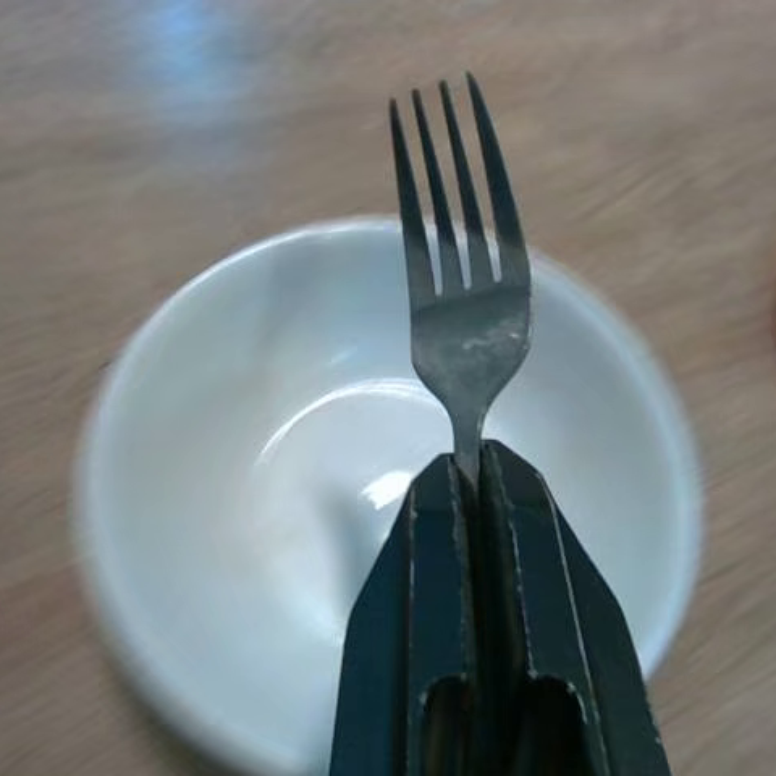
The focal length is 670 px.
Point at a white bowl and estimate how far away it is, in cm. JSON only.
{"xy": [264, 427], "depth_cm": 18.4}
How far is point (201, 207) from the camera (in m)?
0.245
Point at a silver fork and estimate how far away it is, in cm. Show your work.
Pixel: (471, 327)
Edge pixels: (409, 289), (530, 278)
Size in pixels = sqrt((530 - 409)^2 + (289 - 278)^2) = 121 px
Actual size: about 2.3 cm
Distance = focal length * actual size / size in pixels = 670 * 2.3 / 121 = 12.7 cm
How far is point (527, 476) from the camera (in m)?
0.091
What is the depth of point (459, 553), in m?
0.076
